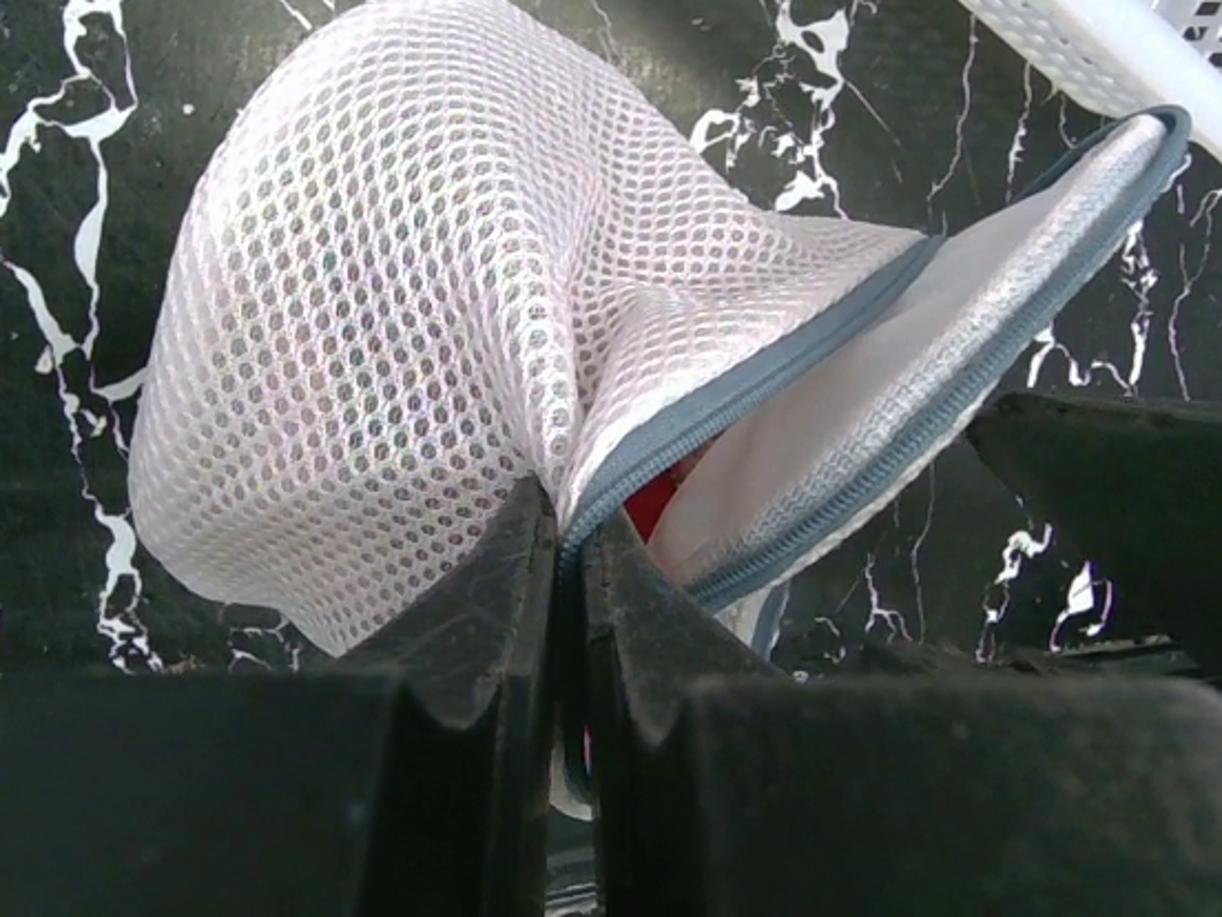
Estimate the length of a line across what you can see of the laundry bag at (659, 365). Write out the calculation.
Real size: about 12.8 cm
Edge pixels: (168, 277), (964, 420)
Apparent size = sqrt((964 - 168)^2 + (420 - 277)^2) = 809 px
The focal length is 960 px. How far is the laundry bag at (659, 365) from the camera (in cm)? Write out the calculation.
Depth = focal length * real size / apparent size = 960 * 12.8 / 809 = 15.2 cm
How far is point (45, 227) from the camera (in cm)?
26.6
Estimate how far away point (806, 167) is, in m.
0.33
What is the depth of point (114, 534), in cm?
28.7
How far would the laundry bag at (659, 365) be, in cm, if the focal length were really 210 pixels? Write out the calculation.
Depth = focal length * real size / apparent size = 210 * 12.8 / 809 = 3.3 cm
